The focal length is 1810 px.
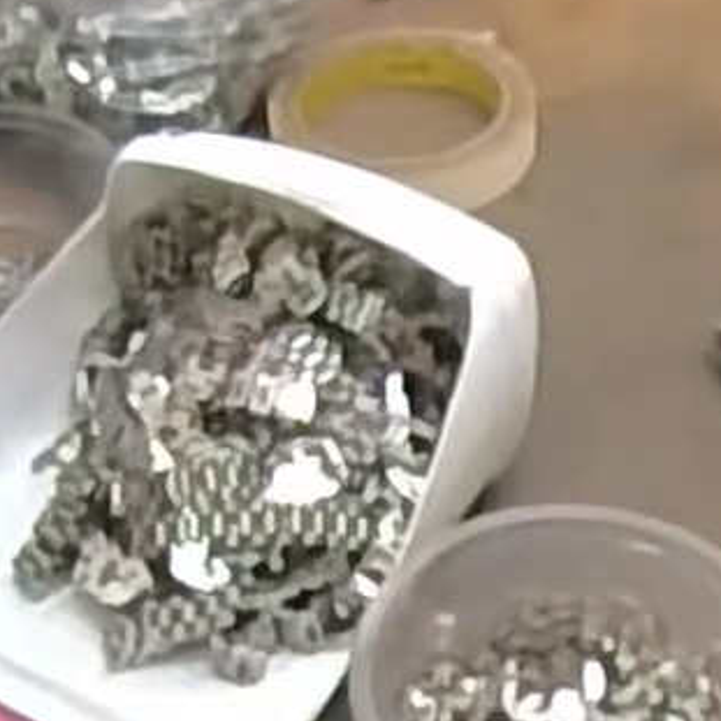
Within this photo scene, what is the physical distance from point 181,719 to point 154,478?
0.07m

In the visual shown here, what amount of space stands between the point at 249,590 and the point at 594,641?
0.303 feet

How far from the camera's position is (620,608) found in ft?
1.62

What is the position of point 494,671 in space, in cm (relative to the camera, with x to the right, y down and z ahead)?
(3.5, 8.1, 49.1)

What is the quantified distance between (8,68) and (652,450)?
266mm

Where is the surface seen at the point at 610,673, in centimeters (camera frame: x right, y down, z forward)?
(6.4, 8.1, 48.7)

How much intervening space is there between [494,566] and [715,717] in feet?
0.23

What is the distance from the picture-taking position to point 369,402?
523 mm

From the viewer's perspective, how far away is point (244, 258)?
1.812 feet

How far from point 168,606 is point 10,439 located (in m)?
0.08

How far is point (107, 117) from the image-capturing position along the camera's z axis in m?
0.64

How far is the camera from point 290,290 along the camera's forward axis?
53.8 cm

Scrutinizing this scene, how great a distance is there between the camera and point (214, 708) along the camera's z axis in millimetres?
489

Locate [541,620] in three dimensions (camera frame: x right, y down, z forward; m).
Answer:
(0.047, 0.068, 0.495)

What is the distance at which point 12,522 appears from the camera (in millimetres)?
536

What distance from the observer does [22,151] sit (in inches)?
26.82

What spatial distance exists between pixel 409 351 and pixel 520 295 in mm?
40

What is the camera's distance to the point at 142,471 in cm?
51.4
